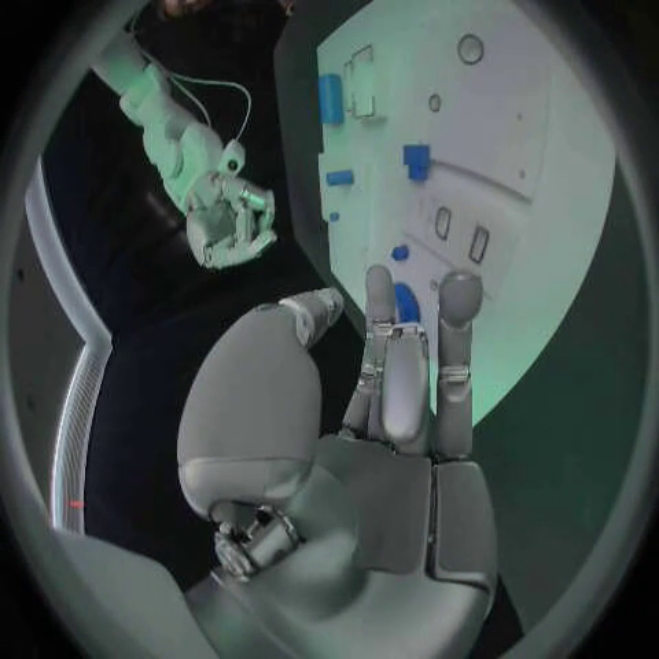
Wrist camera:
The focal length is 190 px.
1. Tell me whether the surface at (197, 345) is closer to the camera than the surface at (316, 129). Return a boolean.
False
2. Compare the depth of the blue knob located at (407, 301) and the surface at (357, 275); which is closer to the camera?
Closer: the blue knob located at (407, 301)
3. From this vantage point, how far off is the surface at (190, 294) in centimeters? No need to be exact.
About 115 cm from the camera.
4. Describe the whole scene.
A large grey robotic hand fills the lower middle of a round, fisheye-style view, and another robotic arm and hand with a cable is at the upper left. A pale board with several blue pieces and round and rectangular outlines is at the upper right. The area between the arms and the board is mostly dark, and there is a greenish tint over the image.
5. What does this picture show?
A wrist-camera view of a grey robotic hand reaching toward a pale board with blue pieces and outlined shapes, with a second robotic hand at the upper left.
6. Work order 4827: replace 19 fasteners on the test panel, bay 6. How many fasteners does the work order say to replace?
The work order says to replace 19 fasteners.
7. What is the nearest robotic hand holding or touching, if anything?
Nothing clearly visible in its grasp.
